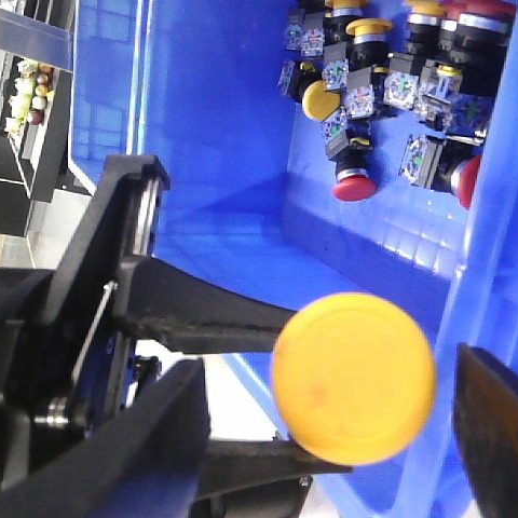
| gripper tip distance to the yellow-capped push button located at 318,101 | 0.382 m |
| the yellow button located at 352,358 in-plane end effector correction | right: 0.005 m, then up: 0.007 m |
